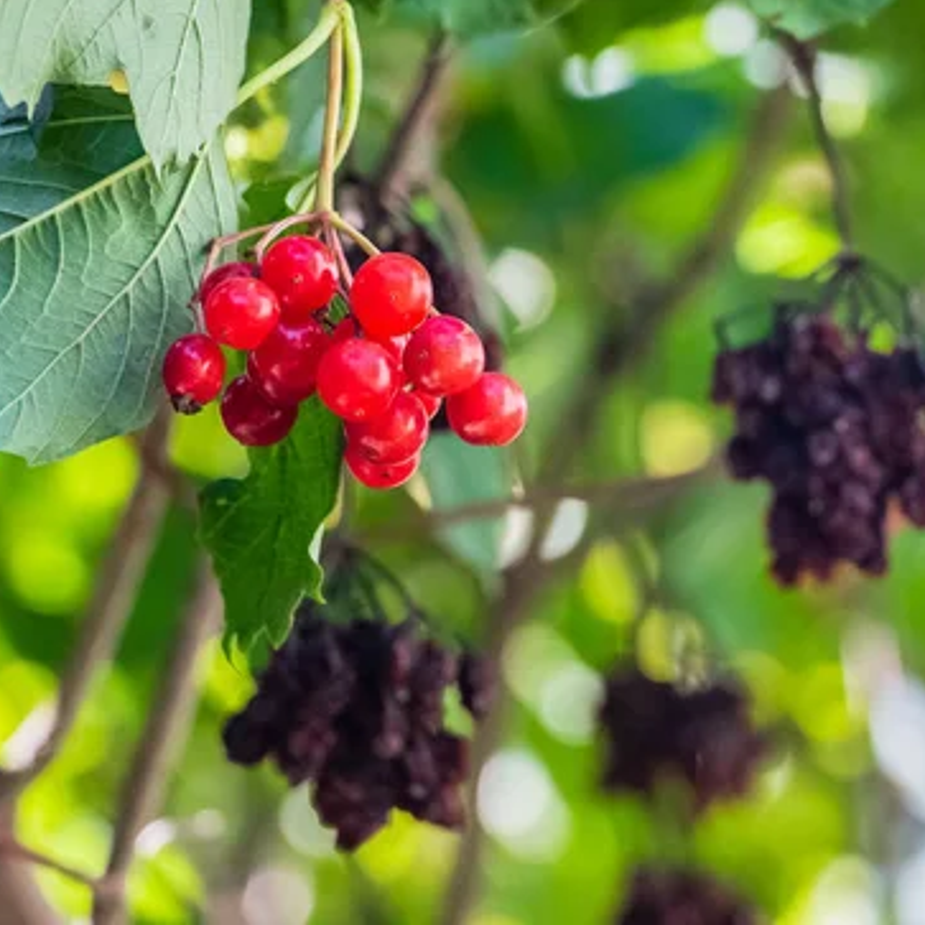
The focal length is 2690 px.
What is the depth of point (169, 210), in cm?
36.6
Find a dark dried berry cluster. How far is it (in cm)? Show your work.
Pixel: (834, 442)
Edge pixels: (788, 312), (882, 572)
Apparent size = √((882 − 788)² + (572 − 312)²) = 276 px
Physical size ≈ 4.6 cm
Depth = focal length × physical size / apparent size = 2690 × 4.6 / 276 = 44.8 cm
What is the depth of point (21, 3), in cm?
34.2
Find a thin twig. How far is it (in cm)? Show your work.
Pixel: (110, 592)
Edge pixels: (24, 783), (169, 416)
Apparent size = √((169 − 24)² + (783 − 416)²) = 395 px
Physical size ≈ 7.1 cm
Depth = focal length × physical size / apparent size = 2690 × 7.1 / 395 = 48.4 cm
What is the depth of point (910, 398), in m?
0.452
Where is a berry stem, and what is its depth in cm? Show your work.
Pixel: (821, 133)
Edge pixels: (793, 36), (854, 250)
Apparent size = √((854 − 793)² + (250 − 36)²) = 223 px
Physical size ≈ 3.9 cm
Depth = focal length × physical size / apparent size = 2690 × 3.9 / 223 = 47.0 cm
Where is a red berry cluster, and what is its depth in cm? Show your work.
Pixel: (340, 358)
Edge pixels: (202, 324), (526, 403)
Apparent size = √((526 − 202)² + (403 − 324)²) = 333 px
Physical size ≈ 4.3 cm
Depth = focal length × physical size / apparent size = 2690 × 4.3 / 333 = 34.7 cm
